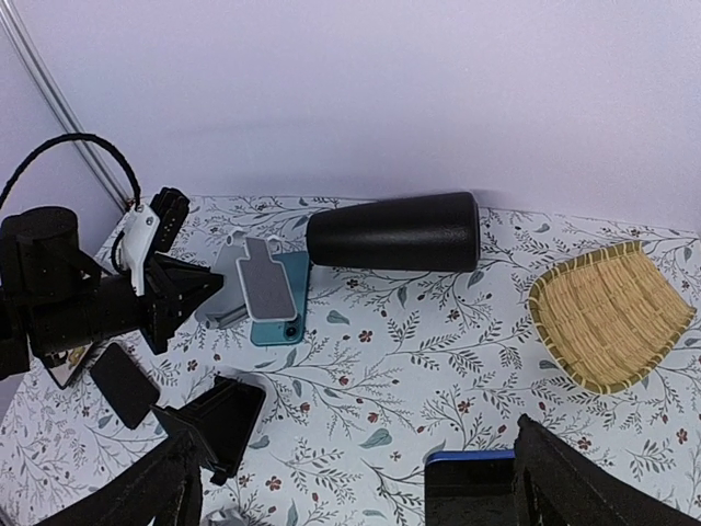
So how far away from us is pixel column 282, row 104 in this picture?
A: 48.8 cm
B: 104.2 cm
A
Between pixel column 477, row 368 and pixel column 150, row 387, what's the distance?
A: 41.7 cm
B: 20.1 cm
A
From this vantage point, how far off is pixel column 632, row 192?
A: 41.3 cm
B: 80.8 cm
A
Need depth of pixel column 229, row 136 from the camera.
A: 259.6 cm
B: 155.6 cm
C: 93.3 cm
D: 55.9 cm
D
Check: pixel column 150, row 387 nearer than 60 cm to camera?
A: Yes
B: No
A
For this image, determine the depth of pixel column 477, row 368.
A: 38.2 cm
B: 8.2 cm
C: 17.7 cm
A
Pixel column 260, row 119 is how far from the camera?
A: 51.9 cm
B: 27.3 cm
A
